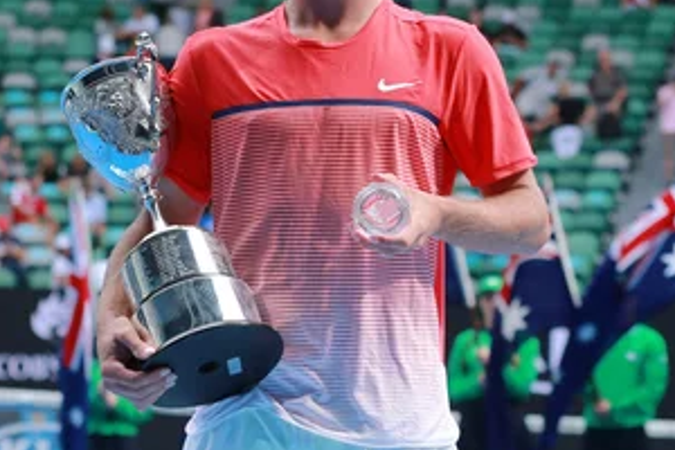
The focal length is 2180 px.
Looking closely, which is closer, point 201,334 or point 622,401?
point 201,334

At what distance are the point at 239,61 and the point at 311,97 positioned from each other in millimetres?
167

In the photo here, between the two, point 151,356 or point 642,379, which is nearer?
point 151,356

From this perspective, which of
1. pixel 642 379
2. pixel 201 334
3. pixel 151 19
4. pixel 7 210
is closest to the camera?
pixel 201 334

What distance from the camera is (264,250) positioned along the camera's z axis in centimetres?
396

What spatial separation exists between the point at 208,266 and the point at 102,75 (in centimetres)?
48

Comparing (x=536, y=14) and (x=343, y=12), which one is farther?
(x=536, y=14)

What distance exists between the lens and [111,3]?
3148 centimetres

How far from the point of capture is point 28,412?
18525mm

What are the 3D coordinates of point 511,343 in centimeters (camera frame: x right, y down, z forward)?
(115, 78, 1441)

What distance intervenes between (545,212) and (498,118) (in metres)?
0.20

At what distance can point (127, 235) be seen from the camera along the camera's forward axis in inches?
166

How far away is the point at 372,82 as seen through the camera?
3.95 meters

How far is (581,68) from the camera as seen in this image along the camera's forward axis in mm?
28904

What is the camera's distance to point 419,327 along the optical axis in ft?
13.1

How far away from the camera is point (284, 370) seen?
392cm

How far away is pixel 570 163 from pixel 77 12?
26.7 feet

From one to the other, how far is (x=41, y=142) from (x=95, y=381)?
535 inches

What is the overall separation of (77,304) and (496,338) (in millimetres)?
2750

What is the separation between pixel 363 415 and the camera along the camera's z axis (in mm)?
3893

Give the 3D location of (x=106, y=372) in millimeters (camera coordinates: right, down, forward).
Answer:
(-400, 255, 3769)

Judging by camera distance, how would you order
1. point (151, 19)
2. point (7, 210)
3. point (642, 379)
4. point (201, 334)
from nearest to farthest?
point (201, 334) → point (642, 379) → point (7, 210) → point (151, 19)

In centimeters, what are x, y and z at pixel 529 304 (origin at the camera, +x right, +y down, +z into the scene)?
(128, 53, 1458)
